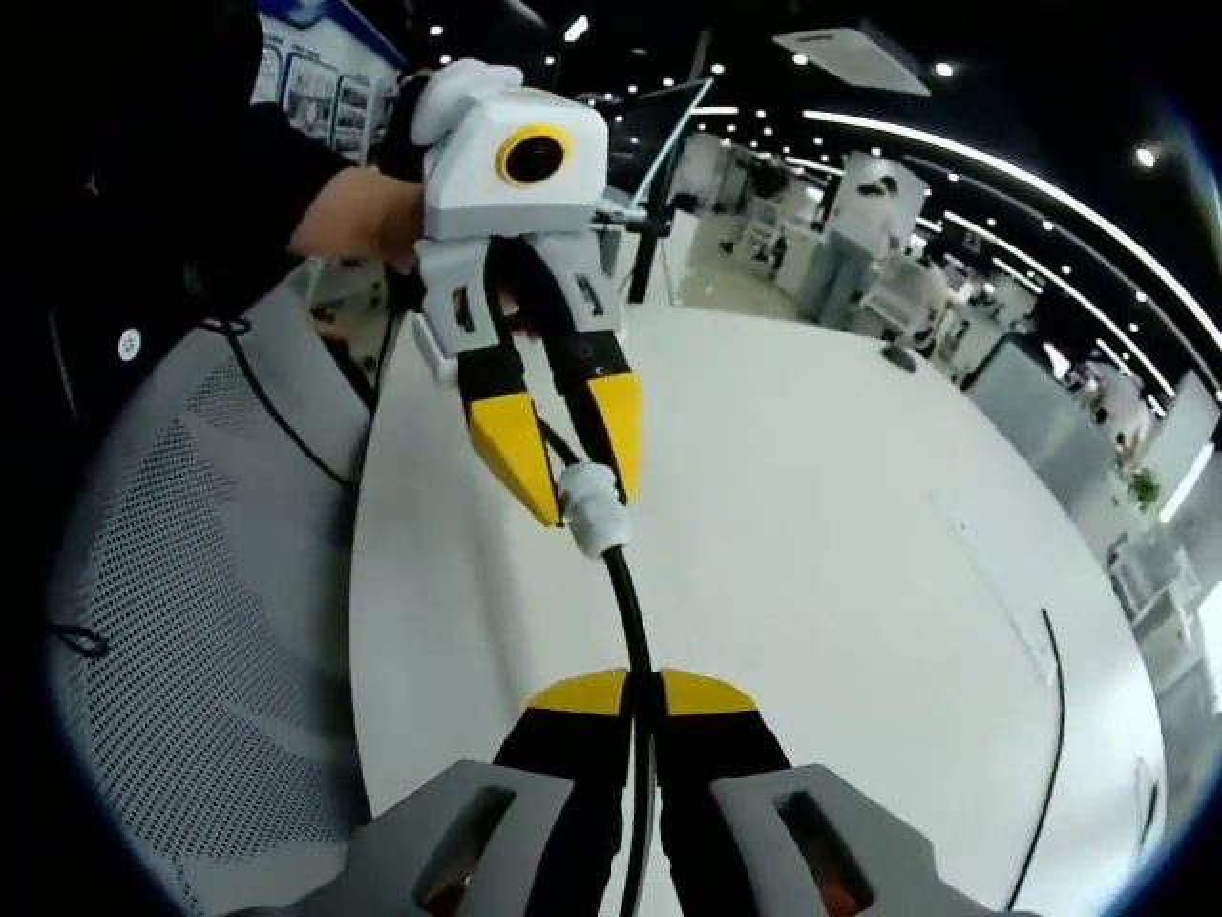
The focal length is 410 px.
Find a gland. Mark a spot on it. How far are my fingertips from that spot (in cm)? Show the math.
Where the fingertips would meet: pixel (637, 657), depth ≈ 12.5 cm
Gland: pixel (589, 512), depth ≈ 13.0 cm
Forward = object depth - fingertip depth = 13.0 - 12.5 = 0.5 cm
Right of the fingertips ≈ -1.6 cm
Down from the fingertips ≈ -4.9 cm
Distance = √(forward² + right² + down²) = √(0.5² + (-1.6)² + (-4.9)²) = 5.2 cm
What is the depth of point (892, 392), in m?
0.602
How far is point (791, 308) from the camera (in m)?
3.408
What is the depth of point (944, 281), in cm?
203.2
